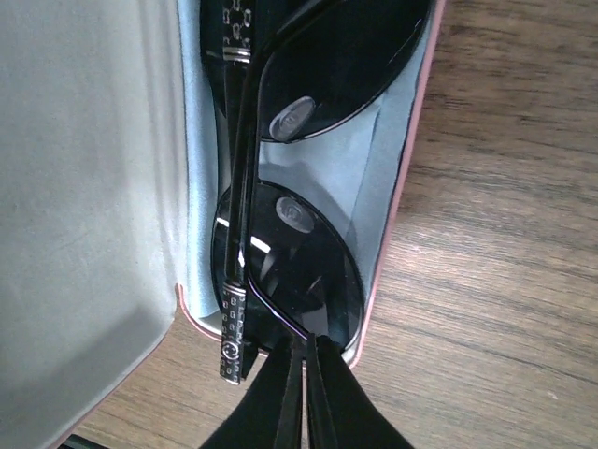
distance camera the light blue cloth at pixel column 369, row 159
I'd estimate 10.1 cm.
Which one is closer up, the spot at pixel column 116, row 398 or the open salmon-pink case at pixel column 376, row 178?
That's the open salmon-pink case at pixel column 376, row 178.
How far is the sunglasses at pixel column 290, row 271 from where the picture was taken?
11.6 cm from the camera.
